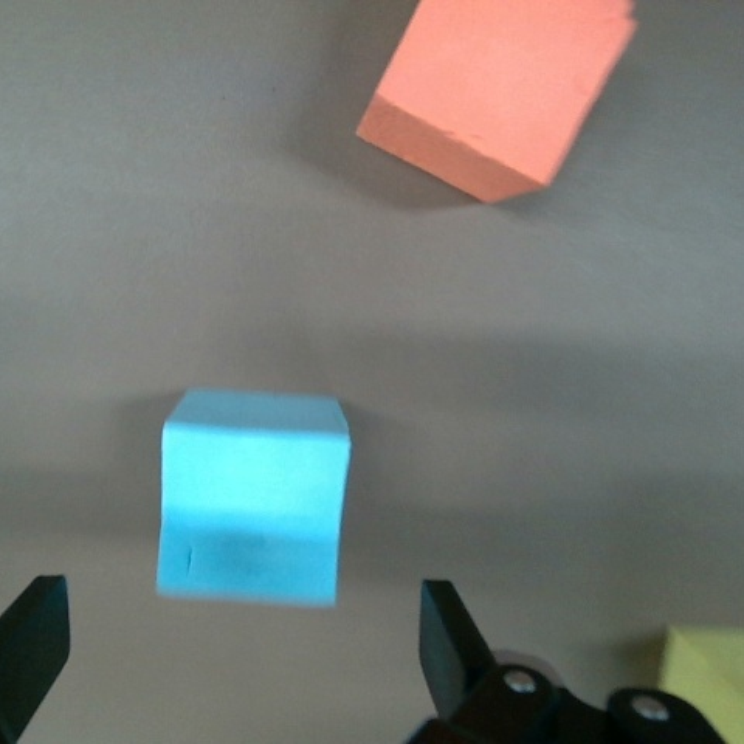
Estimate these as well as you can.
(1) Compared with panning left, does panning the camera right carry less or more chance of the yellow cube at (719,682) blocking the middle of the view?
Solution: More
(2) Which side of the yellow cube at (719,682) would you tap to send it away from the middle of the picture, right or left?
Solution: Left
